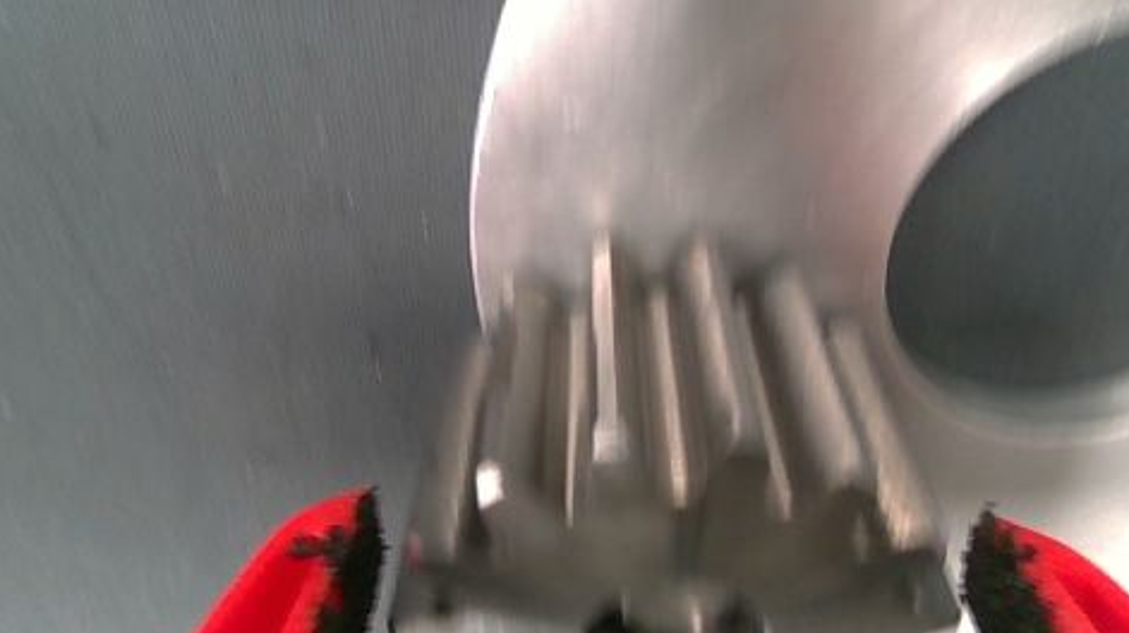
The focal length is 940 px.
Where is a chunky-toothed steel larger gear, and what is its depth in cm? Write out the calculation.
Location: (677, 552)
Endpoints: (393, 628), (892, 424)
Span in pixels = √((892 − 393)² + (628 − 424)²) = 539 px
True span ≈ 4.7 cm
Depth = focal length × true span / span in pixels = 940 × 4.7 / 539 = 8.2 cm
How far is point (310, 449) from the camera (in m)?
0.122
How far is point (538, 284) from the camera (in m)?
0.100
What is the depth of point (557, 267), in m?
0.099
